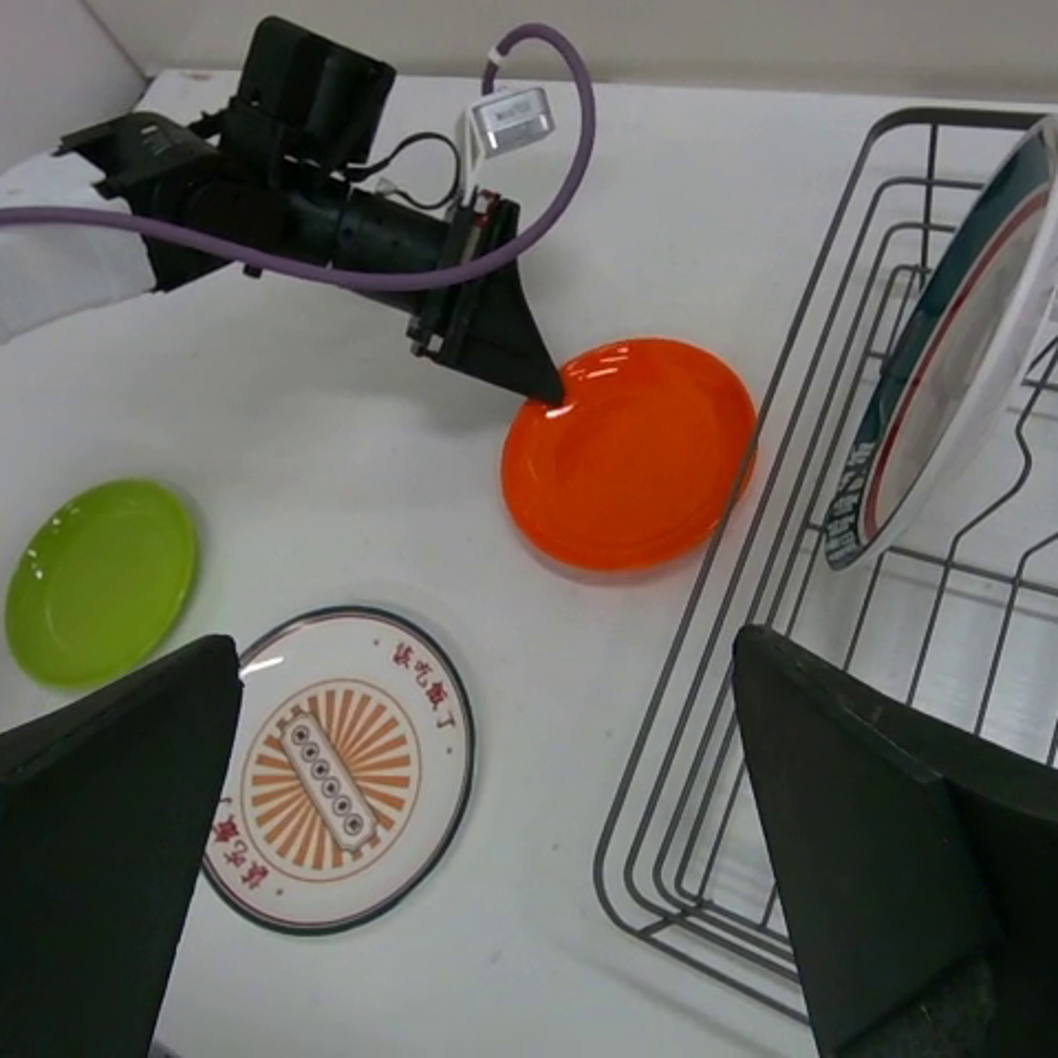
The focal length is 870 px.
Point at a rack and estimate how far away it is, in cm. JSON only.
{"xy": [1043, 607], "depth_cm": 41.5}
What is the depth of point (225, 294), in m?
0.684
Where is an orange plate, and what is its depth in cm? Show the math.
Pixel: (616, 474)
Edge pixels: (519, 416), (731, 489)
Span in the image = √((731 − 519)² + (489 − 416)²) = 224 px
Physical span ≈ 13.7 cm
Depth = focal length × physical span ÷ span in the image = 870 × 13.7 ÷ 224 = 53.2 cm
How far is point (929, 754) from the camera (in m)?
0.087
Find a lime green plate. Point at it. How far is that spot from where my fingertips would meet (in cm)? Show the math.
Where the fingertips would meet: pixel (485, 648), depth ≈ 14.9 cm
Lime green plate: pixel (102, 578), depth ≈ 59.5 cm
Ahead = object depth − fingertip depth = 59.5 − 14.9 = 44.6 cm
Right of the fingertips ≈ -27.8 cm
Down from the fingertips ≈ 1.1 cm
Total distance = √(ahead² + right² + down²) = √(44.6² + (-27.8)² + 1.1²) = 52.6 cm
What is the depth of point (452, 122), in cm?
68.6
